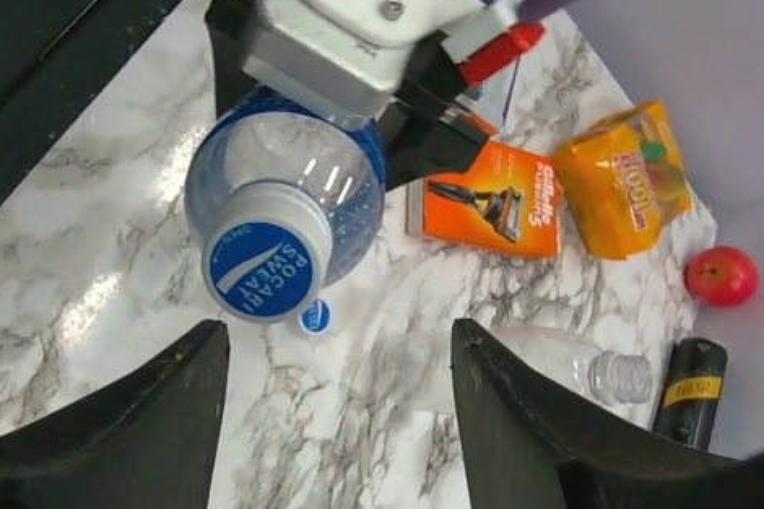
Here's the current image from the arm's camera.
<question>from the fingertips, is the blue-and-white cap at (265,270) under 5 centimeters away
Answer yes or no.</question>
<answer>Yes.</answer>
